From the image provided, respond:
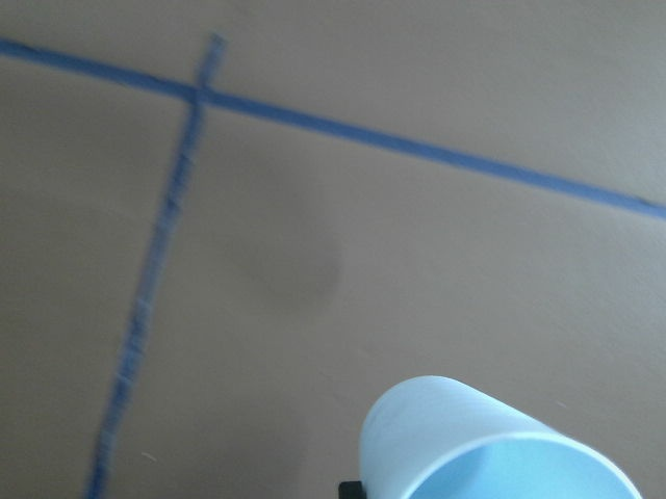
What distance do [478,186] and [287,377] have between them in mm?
174

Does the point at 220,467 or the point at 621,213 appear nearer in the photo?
the point at 220,467

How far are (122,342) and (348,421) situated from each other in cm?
15.0

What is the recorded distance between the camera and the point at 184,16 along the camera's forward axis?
29.0 cm

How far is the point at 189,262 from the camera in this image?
29.7 centimetres

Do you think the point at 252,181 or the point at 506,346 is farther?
the point at 506,346

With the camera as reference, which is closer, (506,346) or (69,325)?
(69,325)

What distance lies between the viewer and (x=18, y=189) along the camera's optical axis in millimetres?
284

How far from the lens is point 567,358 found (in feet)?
1.08

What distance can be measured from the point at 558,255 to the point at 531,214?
33mm

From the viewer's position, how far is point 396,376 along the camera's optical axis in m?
0.32

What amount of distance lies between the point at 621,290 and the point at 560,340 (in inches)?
2.17

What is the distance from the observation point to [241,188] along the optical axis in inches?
11.75

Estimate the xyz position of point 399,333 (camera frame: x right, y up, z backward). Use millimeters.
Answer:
(42, -52, -314)

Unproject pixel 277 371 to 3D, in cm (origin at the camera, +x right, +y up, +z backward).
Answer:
(-3.6, -7.6, -30.6)

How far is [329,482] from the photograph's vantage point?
0.31 metres

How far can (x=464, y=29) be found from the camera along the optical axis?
1.013 ft

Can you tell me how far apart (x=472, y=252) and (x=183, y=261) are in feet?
0.60

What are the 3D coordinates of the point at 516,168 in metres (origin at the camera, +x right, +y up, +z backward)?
(0.120, 0.055, -0.317)

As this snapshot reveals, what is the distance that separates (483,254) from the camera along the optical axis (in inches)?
12.50

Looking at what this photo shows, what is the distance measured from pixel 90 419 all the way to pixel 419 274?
223 mm
